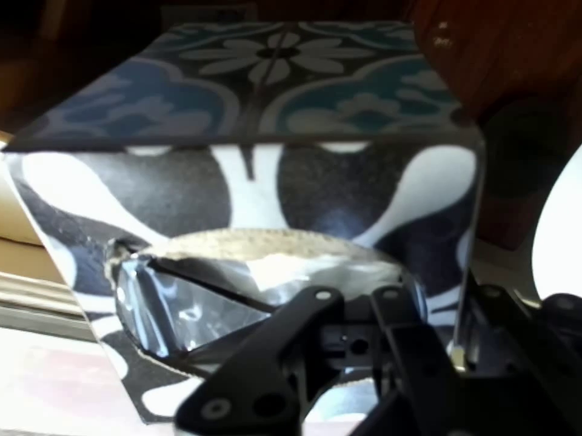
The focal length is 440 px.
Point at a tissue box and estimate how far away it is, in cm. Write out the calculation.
Location: (301, 131)
Opposite edges: (52, 257), (479, 135)
Apparent size = √((479 − 52)² + (257 − 135)²) = 444 px
Physical size ≈ 12.2 cm
Distance = focal length × physical size / apparent size = 440 × 12.2 / 444 = 12.1 cm
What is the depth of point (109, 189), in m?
0.113
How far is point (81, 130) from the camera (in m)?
0.116
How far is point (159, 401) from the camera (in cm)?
17.4
